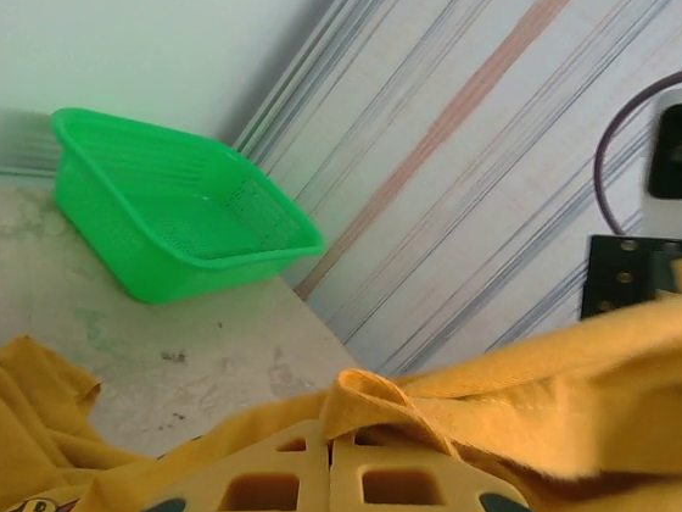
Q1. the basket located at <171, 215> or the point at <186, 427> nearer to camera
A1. The point at <186, 427>.

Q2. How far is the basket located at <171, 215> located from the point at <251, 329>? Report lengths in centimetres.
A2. 21.7 cm.

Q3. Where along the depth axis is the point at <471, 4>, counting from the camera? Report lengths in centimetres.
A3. 72.6 cm.

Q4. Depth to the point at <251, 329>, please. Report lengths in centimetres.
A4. 61.9 cm.

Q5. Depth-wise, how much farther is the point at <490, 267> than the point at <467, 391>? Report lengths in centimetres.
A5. 64.6 cm.

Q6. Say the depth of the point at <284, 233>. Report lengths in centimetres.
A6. 78.7 cm.

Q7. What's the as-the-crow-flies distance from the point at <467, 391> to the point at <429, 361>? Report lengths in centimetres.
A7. 71.3 cm.

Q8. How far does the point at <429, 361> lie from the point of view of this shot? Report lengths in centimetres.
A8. 78.4 cm.

